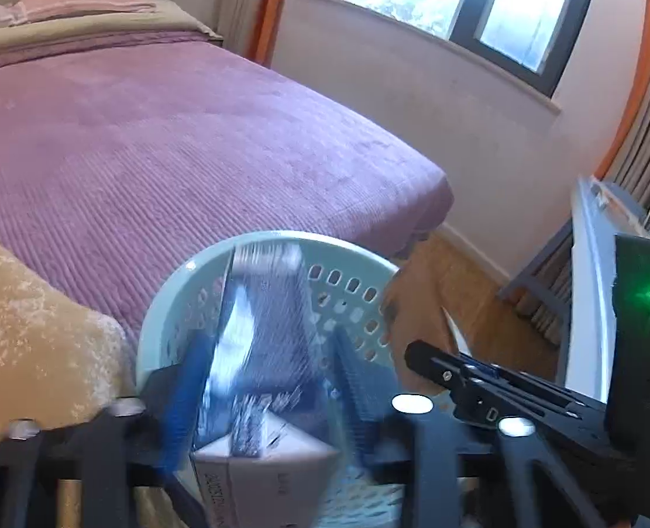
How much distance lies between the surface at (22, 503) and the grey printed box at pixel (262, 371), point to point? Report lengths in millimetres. 69 millimetres.
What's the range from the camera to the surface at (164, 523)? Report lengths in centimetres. 13.3 centimetres.
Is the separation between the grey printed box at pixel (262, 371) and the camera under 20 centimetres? Yep.
